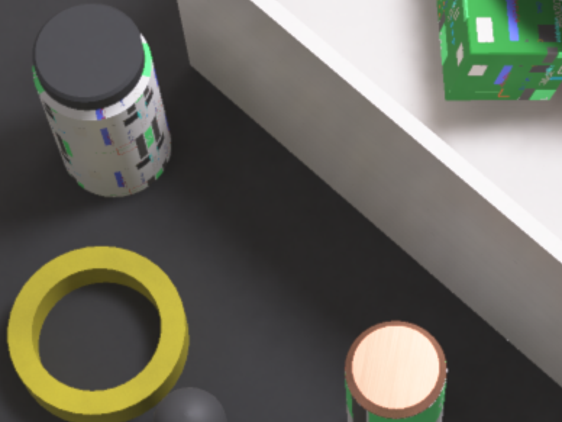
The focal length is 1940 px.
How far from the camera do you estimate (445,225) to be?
1080 millimetres

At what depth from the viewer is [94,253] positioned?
1155 mm

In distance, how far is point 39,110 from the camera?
4.002ft

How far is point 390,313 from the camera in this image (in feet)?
3.80

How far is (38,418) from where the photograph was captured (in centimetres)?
114.3

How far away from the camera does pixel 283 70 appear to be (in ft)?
3.60

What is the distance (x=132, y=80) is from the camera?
1.08 m

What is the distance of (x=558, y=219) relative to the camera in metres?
1.17

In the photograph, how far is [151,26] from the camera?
1.24 meters
